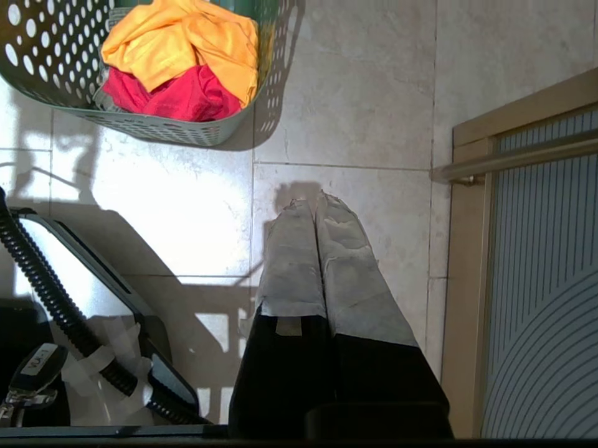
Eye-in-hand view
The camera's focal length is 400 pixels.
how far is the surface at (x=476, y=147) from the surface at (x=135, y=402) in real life 26.0 inches
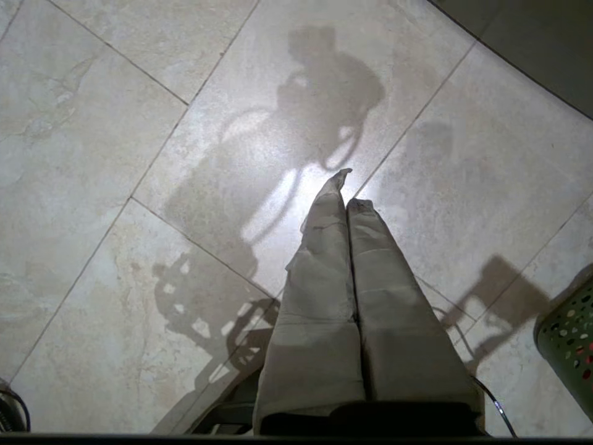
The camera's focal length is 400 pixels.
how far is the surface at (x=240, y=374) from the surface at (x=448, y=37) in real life 30.2 inches
